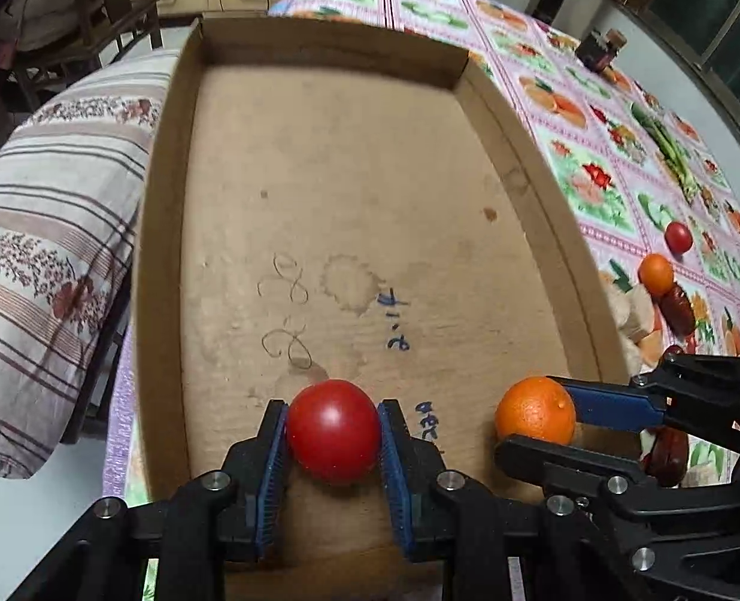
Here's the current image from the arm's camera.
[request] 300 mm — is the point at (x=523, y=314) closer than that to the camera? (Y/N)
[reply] Y
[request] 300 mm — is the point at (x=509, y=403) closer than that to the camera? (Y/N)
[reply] Y
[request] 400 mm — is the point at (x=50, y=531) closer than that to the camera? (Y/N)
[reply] N
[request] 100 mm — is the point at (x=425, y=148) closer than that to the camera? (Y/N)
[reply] N
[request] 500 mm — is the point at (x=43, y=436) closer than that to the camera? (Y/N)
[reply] Y
